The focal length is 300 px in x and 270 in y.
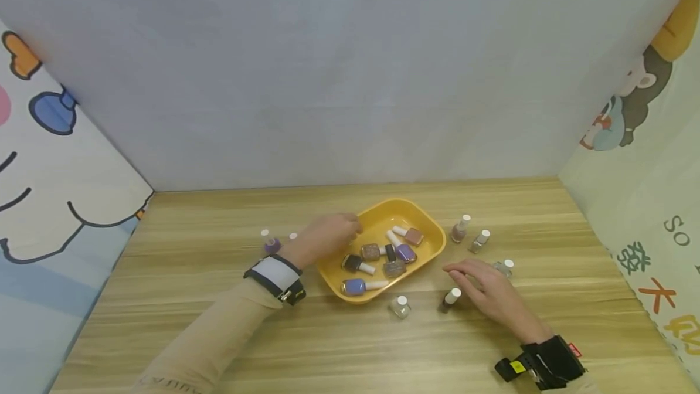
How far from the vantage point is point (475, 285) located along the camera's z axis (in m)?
0.47

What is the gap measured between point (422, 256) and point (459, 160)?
27.1 cm

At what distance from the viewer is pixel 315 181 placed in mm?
722

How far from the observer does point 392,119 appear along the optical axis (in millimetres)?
615

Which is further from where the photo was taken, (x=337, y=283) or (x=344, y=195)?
(x=344, y=195)

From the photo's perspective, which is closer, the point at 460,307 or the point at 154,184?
the point at 460,307

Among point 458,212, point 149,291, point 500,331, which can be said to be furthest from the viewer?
point 458,212

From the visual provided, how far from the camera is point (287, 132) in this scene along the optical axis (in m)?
0.64

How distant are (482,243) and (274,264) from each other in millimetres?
398

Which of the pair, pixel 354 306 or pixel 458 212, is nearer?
pixel 354 306

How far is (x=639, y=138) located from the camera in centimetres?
52.6

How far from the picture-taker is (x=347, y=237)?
496mm

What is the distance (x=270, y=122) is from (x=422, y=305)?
19.64 inches

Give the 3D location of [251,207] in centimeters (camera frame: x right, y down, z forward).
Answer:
(-22.5, 2.6, 69.2)

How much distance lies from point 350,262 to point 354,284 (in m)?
0.05

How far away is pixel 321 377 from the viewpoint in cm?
46.5

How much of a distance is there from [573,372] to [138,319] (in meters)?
0.68

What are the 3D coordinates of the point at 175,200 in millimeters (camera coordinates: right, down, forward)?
(-413, 10, 724)

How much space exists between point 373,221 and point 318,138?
0.756ft

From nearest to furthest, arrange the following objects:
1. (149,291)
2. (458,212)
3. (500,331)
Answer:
(500,331), (149,291), (458,212)

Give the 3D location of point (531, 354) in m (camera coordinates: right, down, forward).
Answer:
(0.257, 0.246, 0.415)

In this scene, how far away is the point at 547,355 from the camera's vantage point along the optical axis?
400 millimetres

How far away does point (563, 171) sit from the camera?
709 mm
